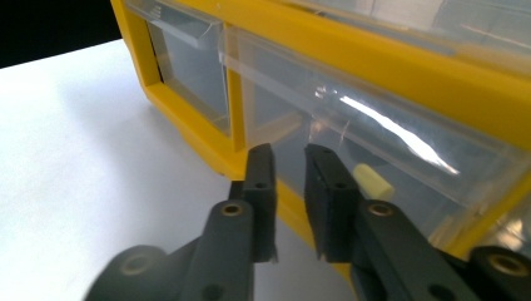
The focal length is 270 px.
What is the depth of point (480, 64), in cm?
6.4
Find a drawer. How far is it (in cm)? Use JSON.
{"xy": [450, 168], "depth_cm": 7.8}
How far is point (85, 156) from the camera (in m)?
0.209
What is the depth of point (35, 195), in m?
0.182
